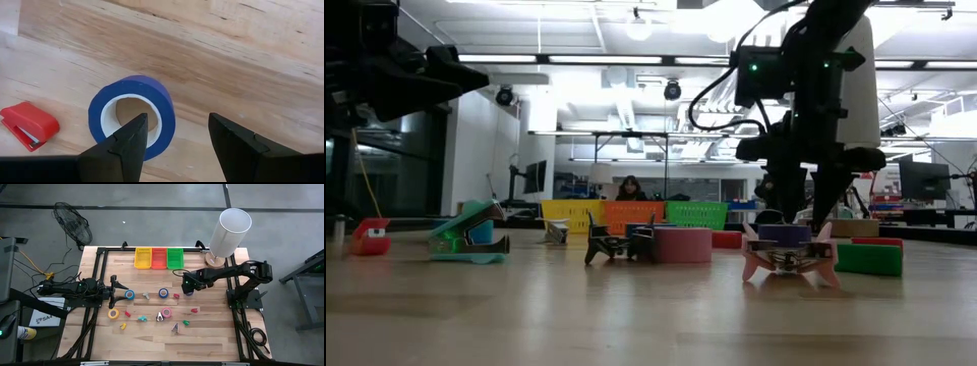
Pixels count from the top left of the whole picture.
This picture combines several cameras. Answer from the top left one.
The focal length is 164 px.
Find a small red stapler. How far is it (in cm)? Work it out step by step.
Position in the image: (26, 125)
Edge pixels: (14, 105), (48, 140)
Apparent size = √((48 - 14)² + (140 - 105)²) = 49 px
Physical size ≈ 4.0 cm
Distance = focal length × physical size / apparent size = 164 × 4.0 / 49 = 13.4 cm
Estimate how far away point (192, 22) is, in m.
0.125
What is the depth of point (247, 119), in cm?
13.7
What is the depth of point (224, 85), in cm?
13.2
